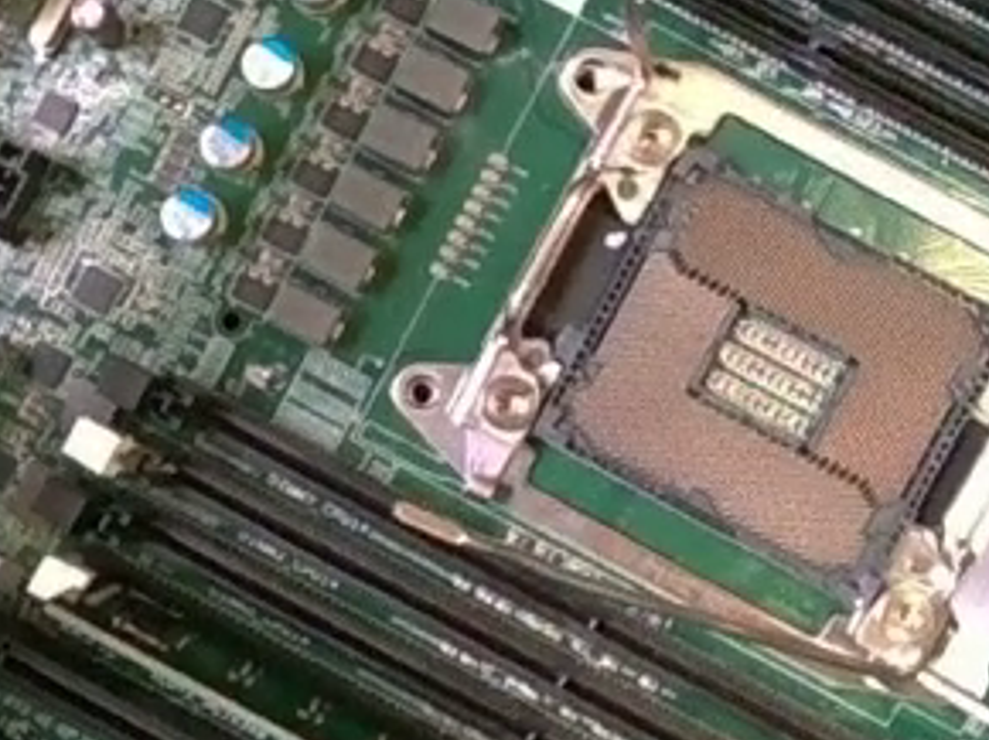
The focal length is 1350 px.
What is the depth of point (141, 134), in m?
0.217
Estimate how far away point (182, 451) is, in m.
0.215
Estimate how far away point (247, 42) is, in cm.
21.5
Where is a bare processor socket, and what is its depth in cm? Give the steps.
Position in the image: (779, 370)
Edge pixels: (610, 289), (943, 463)
Apparent size = sqrt((943 - 610)**2 + (463 - 289)**2) = 376 px
True size ~ 5.8 cm
Distance = focal length * true size / apparent size = 1350 * 5.8 / 376 = 20.8 cm
